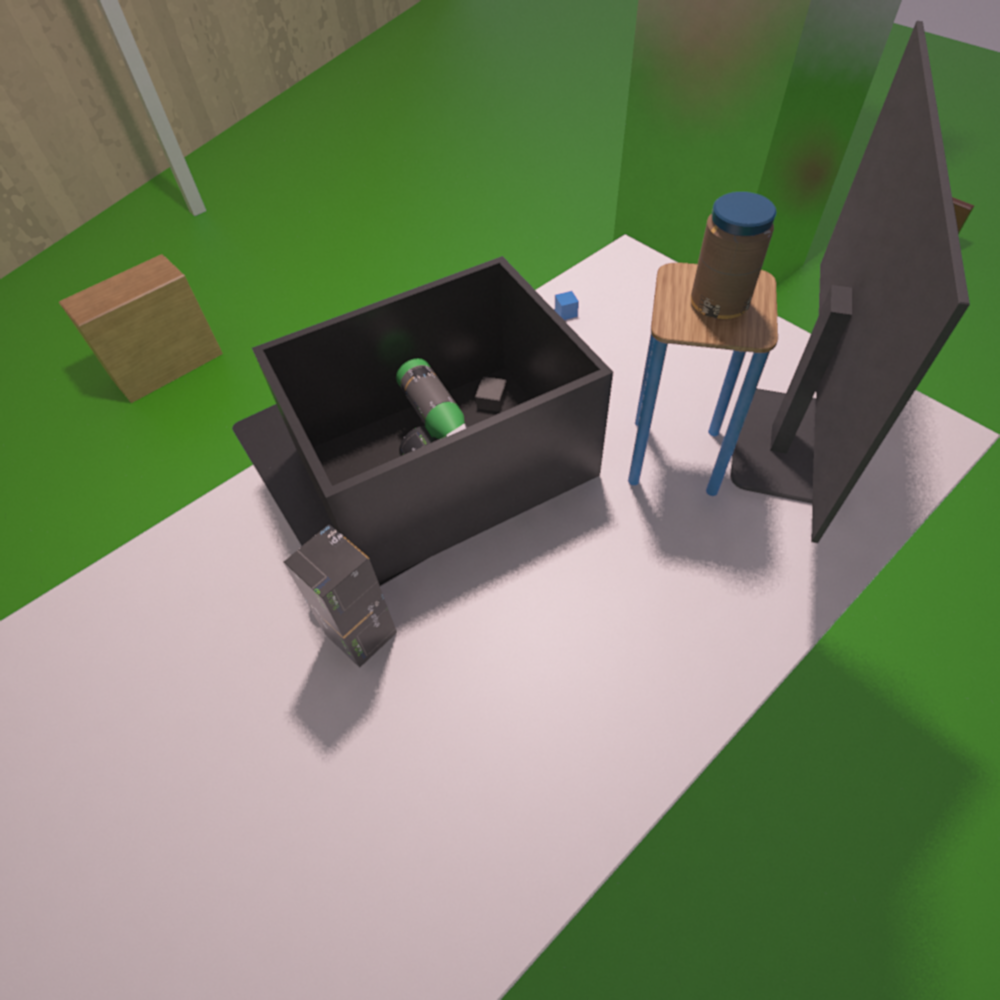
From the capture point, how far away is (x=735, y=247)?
73.5cm

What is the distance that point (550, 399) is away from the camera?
858 mm

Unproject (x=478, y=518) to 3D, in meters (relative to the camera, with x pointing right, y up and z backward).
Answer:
(-0.031, -0.027, -0.974)

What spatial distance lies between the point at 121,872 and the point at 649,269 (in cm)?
129.6

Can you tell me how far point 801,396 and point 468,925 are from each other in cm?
79.7

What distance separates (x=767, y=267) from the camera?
8.295 feet

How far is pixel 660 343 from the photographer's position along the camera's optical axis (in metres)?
0.817

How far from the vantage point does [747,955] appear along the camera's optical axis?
1.418 meters

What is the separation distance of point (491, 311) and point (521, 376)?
4.77 inches

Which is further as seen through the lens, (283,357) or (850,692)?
(850,692)

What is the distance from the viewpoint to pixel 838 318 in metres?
0.850

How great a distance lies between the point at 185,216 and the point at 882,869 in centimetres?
359.5

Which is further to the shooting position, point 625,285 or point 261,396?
point 261,396

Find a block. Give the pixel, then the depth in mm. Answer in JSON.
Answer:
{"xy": [491, 394], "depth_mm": 1129}

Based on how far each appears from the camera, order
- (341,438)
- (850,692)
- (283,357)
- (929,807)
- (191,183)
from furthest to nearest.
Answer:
(191,183) > (850,692) > (929,807) > (341,438) > (283,357)

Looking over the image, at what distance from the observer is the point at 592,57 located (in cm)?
402.4

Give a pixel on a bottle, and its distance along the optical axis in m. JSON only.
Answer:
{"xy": [429, 398], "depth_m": 1.001}

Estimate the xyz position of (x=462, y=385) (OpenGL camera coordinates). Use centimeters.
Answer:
(-6.6, 20.1, -118.6)

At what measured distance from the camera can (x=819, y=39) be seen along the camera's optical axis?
1.845 meters
